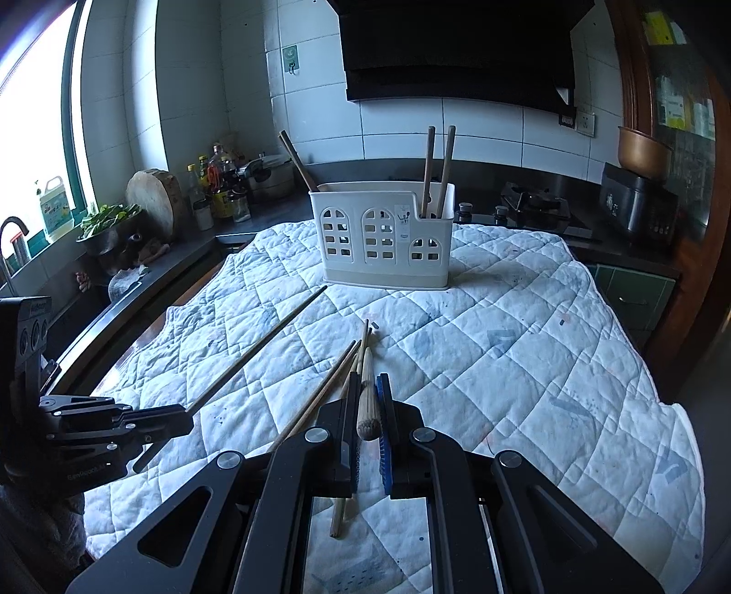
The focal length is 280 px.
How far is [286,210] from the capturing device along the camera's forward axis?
0.906 metres

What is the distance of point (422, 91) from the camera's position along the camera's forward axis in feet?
2.565

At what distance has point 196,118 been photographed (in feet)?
2.713

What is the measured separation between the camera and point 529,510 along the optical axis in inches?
1.65

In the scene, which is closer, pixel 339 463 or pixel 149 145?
pixel 339 463

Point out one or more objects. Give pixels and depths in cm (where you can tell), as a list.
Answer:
- round wooden block (152,201): 69.7 cm
- dark counter (256,214): 91.3 cm
- pale chopstick (366,392)
- holder (384,238): 36.5 cm
- gas stove (534,205): 73.3 cm

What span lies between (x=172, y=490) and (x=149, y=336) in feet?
1.003

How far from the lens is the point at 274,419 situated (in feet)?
0.792

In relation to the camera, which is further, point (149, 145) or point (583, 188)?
point (583, 188)

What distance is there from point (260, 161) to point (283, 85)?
41.3cm

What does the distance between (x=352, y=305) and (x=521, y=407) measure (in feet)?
0.811

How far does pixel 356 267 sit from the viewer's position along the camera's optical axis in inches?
15.95

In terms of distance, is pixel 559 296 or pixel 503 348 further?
pixel 559 296

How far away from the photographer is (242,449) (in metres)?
0.215

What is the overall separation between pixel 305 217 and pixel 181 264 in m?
0.401

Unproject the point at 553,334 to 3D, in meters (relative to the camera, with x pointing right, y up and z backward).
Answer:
(0.239, -0.030, -0.297)

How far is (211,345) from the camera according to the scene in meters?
0.333

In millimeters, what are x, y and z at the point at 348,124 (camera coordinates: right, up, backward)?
(-64, 769, -975)
